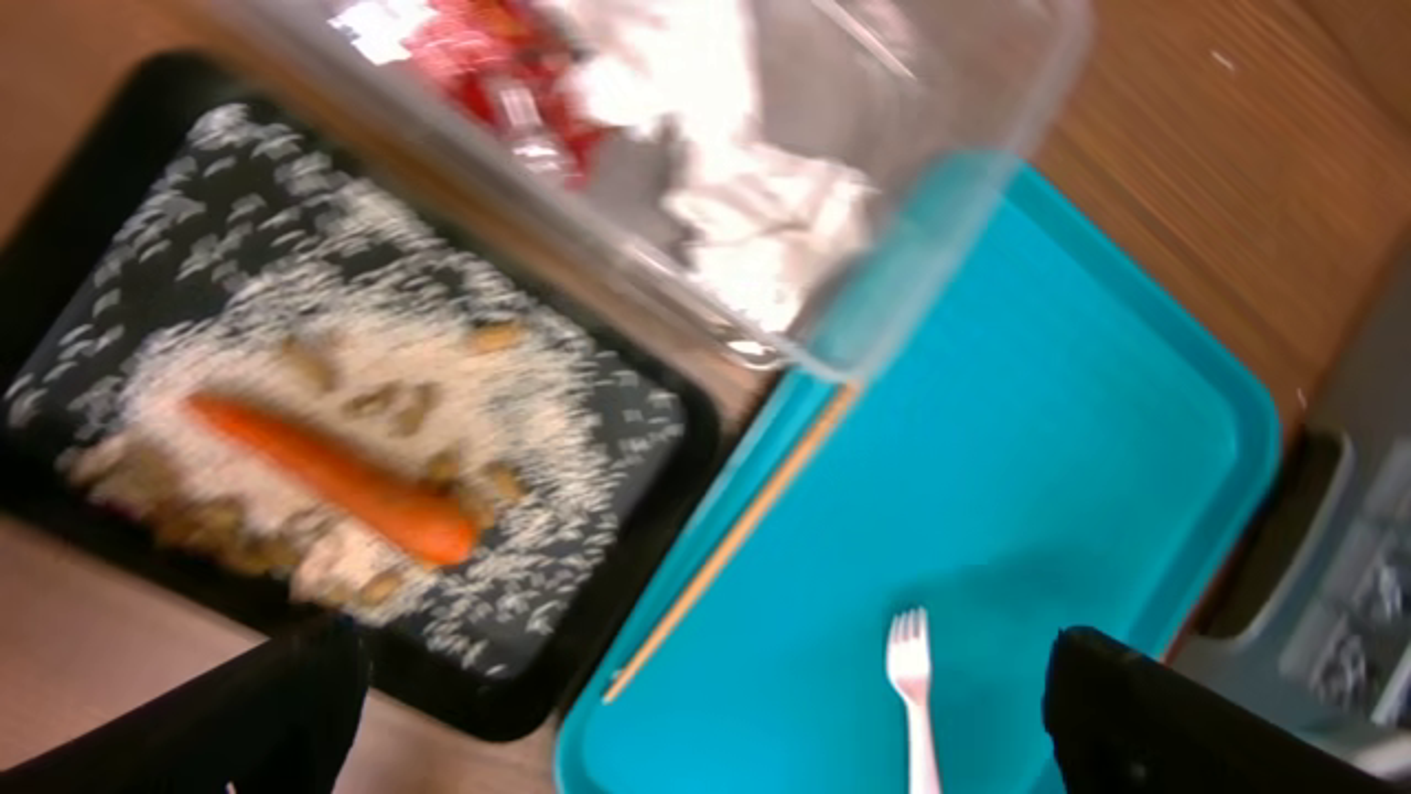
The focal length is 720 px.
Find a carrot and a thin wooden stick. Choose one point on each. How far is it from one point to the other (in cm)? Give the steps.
Carrot: at (419, 519), depth: about 30.8 cm
Thin wooden stick: at (845, 398), depth: about 37.9 cm
Difference in the image plane: about 20.4 cm
Depth difference = 37.9 - 30.8 = 7.1 cm
Straight-line distance = sqrt(difference in the image plane^2 + depth difference^2) = sqrt(20.4^2 + 7.1^2) = 21.6 cm
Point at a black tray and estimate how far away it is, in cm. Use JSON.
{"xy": [497, 709], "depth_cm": 34.2}
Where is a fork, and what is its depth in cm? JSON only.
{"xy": [909, 647], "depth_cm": 40.2}
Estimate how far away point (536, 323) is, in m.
0.34
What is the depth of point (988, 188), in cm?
27.8
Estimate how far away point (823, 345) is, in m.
0.35
